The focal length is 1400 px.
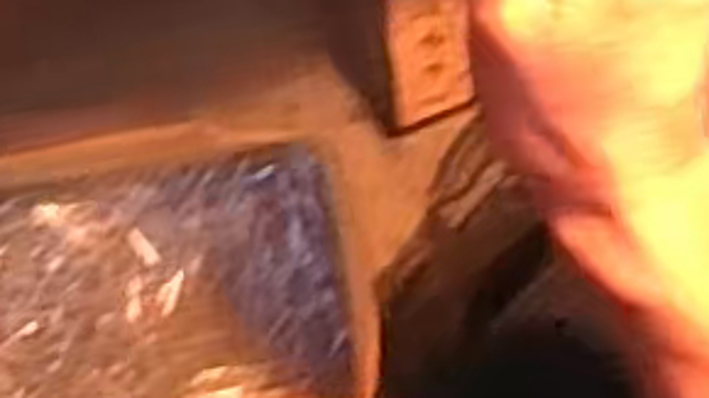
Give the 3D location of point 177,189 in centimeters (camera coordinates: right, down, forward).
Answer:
(-6.8, -0.4, 53.4)

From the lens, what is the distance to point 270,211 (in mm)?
547

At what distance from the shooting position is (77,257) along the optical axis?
20.77 inches

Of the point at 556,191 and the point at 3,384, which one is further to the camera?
the point at 3,384

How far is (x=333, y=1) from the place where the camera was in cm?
88.4

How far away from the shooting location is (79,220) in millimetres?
527

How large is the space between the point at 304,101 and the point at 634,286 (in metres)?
0.521

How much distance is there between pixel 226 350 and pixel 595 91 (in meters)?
0.220

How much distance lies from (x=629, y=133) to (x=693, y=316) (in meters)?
0.063

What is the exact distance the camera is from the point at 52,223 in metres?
0.525

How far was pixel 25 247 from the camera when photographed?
0.524m

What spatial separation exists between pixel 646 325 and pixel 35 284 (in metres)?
0.231

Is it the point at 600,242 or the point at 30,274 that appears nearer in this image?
the point at 600,242

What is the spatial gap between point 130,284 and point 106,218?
0.029 meters

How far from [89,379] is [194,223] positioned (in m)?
0.072

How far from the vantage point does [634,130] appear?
0.401 m

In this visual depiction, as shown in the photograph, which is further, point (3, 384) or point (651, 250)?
point (3, 384)

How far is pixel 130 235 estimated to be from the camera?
53.4cm

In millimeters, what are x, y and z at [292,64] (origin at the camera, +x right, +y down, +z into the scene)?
(-40, -86, 905)

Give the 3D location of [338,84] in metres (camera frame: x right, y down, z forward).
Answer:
(-0.010, -0.075, 0.920)

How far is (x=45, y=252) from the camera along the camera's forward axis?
1.724 ft
